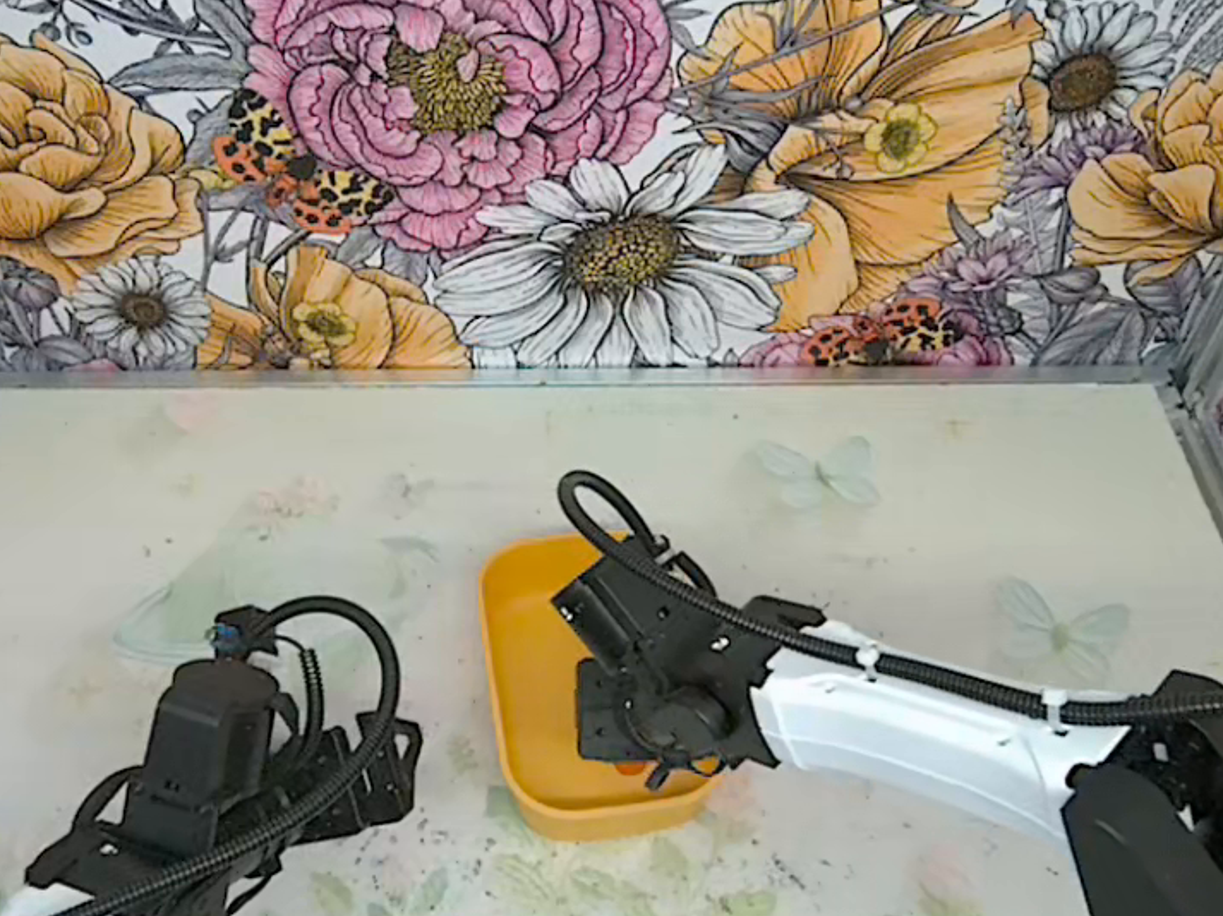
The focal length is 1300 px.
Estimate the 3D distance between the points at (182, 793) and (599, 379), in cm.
71.4
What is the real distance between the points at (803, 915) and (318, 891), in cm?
34.0
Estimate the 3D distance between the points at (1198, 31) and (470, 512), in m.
0.696
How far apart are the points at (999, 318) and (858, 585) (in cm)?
33.3
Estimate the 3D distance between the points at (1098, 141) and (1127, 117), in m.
0.028
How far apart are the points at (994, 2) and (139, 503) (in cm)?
81.3
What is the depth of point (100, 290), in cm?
120.3
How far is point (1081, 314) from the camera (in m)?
1.235
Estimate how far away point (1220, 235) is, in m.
1.164
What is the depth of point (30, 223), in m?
1.147
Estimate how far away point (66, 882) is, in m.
0.608
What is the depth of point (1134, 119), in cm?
107.5
